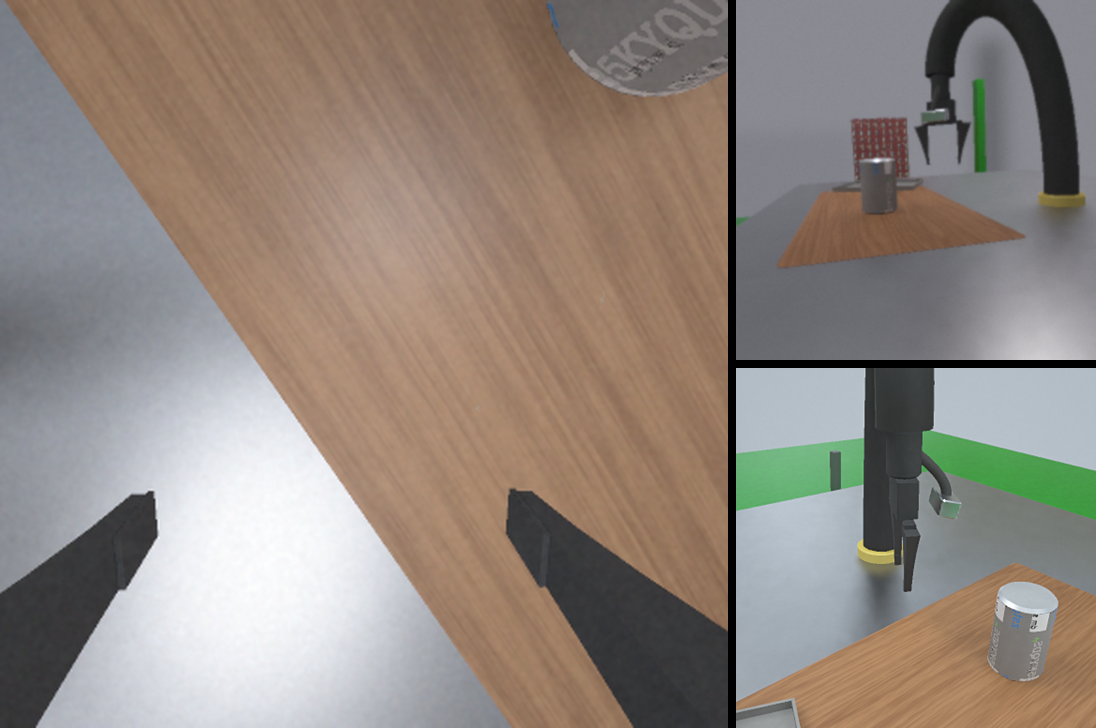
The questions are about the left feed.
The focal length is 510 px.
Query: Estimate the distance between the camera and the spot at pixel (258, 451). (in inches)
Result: approximately 7.5 in
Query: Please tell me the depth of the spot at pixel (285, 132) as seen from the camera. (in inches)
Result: approximately 6.7 in
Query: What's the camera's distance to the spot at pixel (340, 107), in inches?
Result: approximately 6.7 in
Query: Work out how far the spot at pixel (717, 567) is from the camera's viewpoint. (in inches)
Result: approximately 8.2 in
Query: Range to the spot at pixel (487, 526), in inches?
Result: approximately 7.9 in
